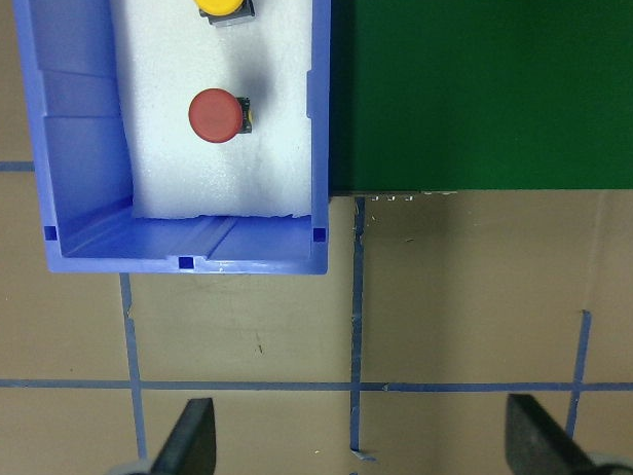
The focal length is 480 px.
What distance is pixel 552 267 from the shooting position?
0.482 metres

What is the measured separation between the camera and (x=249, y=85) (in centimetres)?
41.1

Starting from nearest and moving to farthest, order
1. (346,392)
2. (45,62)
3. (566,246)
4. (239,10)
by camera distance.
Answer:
(45,62), (239,10), (566,246), (346,392)

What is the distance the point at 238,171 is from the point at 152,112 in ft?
0.294

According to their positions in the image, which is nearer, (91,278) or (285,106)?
(285,106)

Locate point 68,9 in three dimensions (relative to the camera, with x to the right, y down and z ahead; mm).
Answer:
(-180, -165, 345)

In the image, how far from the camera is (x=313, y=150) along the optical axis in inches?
12.62

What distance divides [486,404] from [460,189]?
26.8 centimetres

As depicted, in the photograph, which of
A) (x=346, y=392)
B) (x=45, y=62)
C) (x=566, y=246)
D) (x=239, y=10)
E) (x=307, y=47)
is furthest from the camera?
(x=346, y=392)

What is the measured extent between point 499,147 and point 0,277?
1.643 ft

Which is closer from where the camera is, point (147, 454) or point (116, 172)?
point (116, 172)

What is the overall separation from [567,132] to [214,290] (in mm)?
356

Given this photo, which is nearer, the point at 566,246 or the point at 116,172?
the point at 116,172

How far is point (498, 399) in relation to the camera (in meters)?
0.521

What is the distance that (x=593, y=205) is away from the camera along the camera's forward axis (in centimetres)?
46.6

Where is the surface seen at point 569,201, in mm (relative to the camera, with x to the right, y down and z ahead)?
(248, -36, 465)

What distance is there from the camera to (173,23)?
1.314ft

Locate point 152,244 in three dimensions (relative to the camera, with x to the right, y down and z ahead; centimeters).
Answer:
(-12.9, 0.5, 37.6)

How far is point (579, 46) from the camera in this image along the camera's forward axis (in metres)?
0.366

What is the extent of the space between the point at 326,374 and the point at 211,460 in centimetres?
38.7

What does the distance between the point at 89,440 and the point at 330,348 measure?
29.6 centimetres

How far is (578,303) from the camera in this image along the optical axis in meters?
0.492

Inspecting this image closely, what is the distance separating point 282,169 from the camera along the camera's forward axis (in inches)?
16.87
